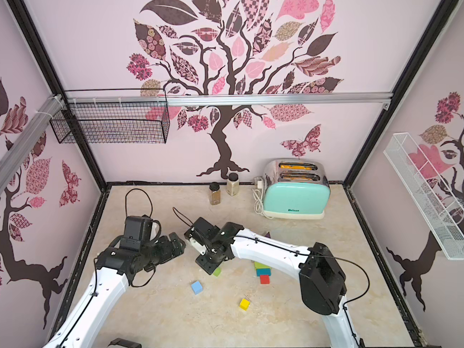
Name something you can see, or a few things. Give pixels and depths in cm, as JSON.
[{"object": "small yellow cube block", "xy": [245, 304], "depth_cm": 85.7}, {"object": "white toaster power cord", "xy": [258, 196], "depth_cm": 107.8}, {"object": "pale spice jar", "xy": [233, 182], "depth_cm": 113.4}, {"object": "mint green toaster", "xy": [299, 188], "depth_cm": 100.2}, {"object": "brown spice jar", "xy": [215, 197], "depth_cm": 112.7}]
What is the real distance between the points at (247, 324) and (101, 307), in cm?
52.3
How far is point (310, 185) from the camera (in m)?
1.000
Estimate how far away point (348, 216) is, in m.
1.118
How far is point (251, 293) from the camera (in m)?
0.900
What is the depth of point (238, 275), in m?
0.948
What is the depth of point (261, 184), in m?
1.083
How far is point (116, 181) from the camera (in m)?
1.261
